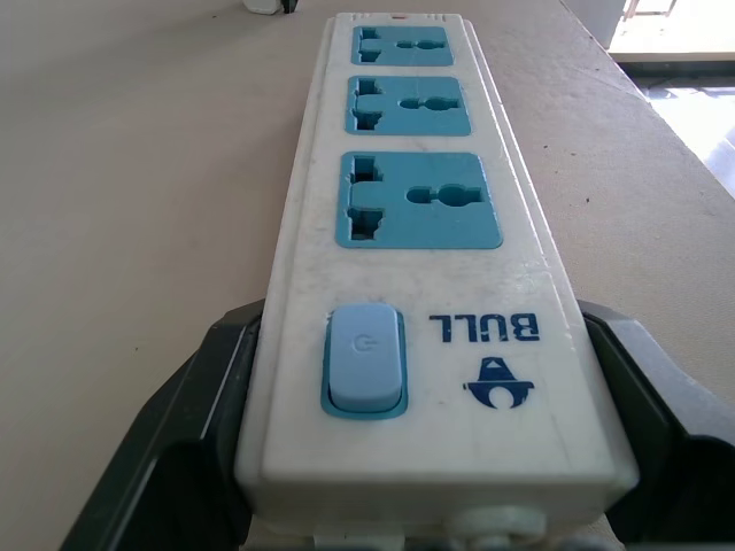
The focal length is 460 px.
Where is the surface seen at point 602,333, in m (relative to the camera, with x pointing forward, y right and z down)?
(0.073, 0.038, 0.009)

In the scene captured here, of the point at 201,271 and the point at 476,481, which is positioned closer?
the point at 476,481

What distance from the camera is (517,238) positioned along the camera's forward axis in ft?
0.288

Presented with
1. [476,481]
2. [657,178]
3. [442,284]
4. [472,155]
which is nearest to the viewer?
[476,481]

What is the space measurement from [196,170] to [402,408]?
12.4cm

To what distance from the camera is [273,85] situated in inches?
7.80

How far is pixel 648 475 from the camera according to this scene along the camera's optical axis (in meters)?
0.060

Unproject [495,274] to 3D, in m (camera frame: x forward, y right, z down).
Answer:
(0.081, 0.023, 0.000)

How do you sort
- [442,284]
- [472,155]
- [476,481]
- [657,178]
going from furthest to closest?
1. [657,178]
2. [472,155]
3. [442,284]
4. [476,481]

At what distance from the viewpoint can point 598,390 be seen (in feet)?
0.219

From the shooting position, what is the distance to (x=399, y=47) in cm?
15.8

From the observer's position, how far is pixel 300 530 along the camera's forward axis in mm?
71

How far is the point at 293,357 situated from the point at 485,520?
0.119ft

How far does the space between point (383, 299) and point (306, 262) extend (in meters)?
0.017

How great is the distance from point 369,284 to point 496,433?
0.032 metres

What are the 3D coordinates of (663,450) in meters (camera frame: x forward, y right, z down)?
(0.058, 0.038, 0.023)

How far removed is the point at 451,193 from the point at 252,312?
0.050 m

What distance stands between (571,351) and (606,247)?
73 millimetres

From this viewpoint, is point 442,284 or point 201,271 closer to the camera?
point 442,284

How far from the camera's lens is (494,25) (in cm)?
24.1

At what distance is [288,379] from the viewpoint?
68mm

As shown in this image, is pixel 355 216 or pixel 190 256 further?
pixel 190 256

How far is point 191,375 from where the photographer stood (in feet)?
0.218
